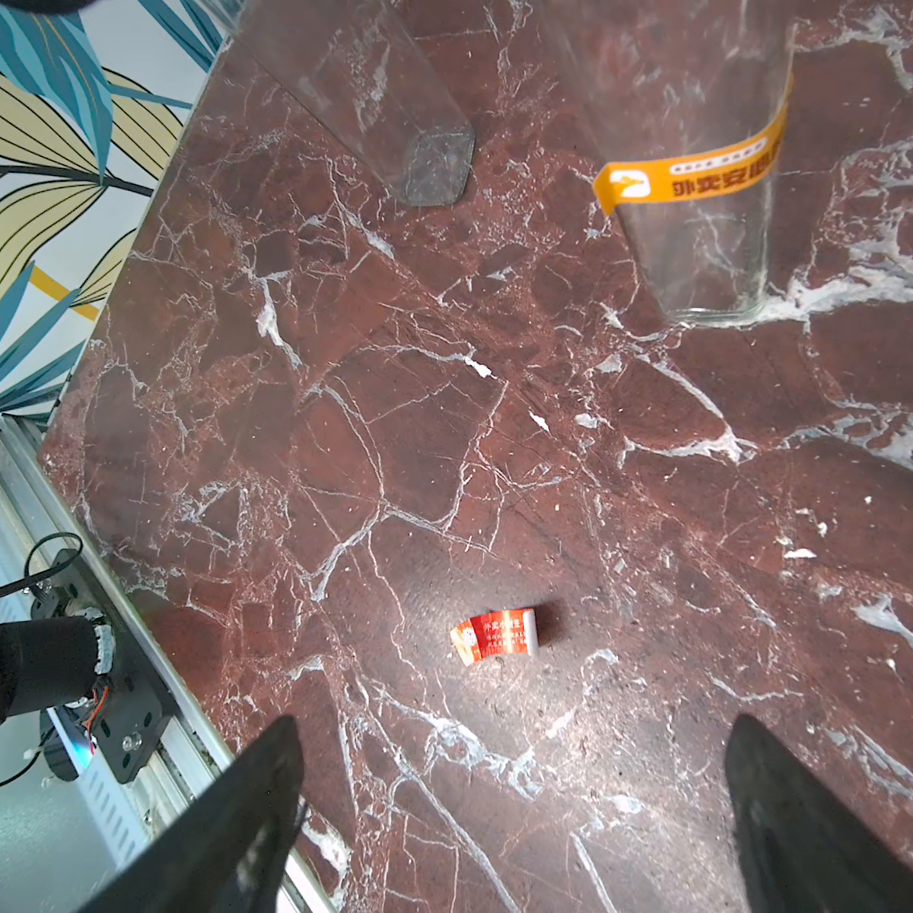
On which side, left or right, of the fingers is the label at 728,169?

Right.

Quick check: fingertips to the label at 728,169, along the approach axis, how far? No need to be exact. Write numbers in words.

Eleven centimetres.

